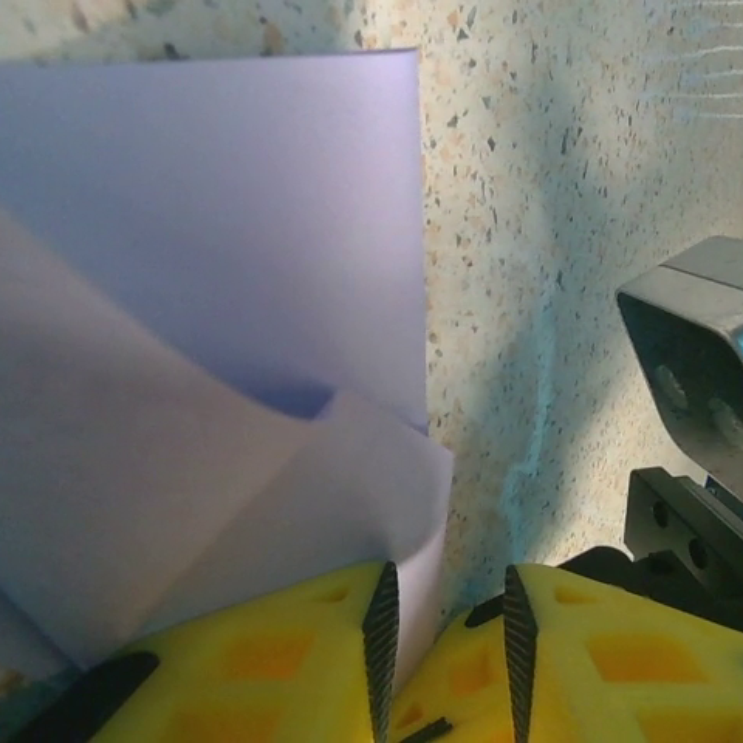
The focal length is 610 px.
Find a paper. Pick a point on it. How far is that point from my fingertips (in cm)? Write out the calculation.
Where the fingertips would meet: pixel (449, 592), depth ≈ 9.3 cm
Paper: pixel (160, 285), depth ≈ 6.1 cm
Forward = object depth - fingertip depth = 6.1 - 9.3 = -3.2 cm
Right of the fingertips ≈ -3.0 cm
Down from the fingertips ≈ -4.3 cm
Straight-line distance = √(forward² + right² + down²) = √((-3.2)² + (-3.0)² + (-4.3)²) = 6.1 cm
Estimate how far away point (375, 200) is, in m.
0.087
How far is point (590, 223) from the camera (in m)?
0.162
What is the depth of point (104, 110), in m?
0.053
